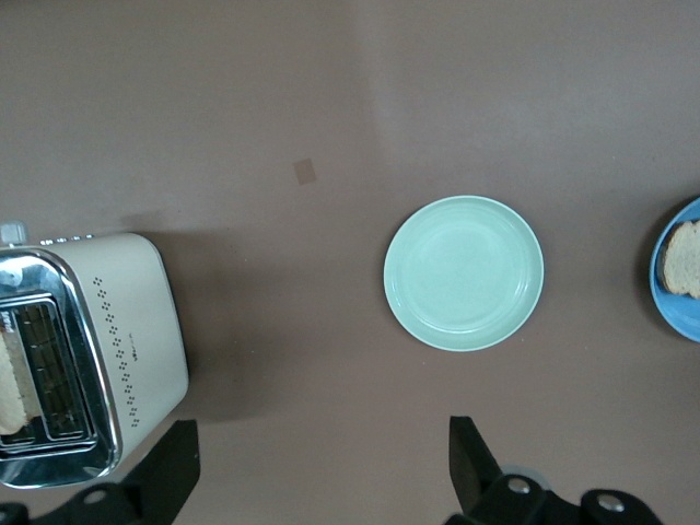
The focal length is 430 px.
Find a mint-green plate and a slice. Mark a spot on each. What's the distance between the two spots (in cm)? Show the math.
Mint-green plate: at (463, 265), depth ≈ 54.8 cm
Slice: at (681, 256), depth ≈ 51.3 cm
Difference in the image plane ≈ 26.0 cm
Depth difference = 54.8 − 51.3 = 3.5 cm
Straight-line distance = √(difference in the image plane² + depth difference²) = √(26.0² + 3.5²) = 26.2 cm
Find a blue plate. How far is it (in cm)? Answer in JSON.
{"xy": [679, 311], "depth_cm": 53.6}
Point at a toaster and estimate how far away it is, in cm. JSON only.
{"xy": [93, 366], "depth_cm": 41.2}
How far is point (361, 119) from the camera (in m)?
0.531
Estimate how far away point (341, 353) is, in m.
0.586
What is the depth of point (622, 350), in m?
0.562
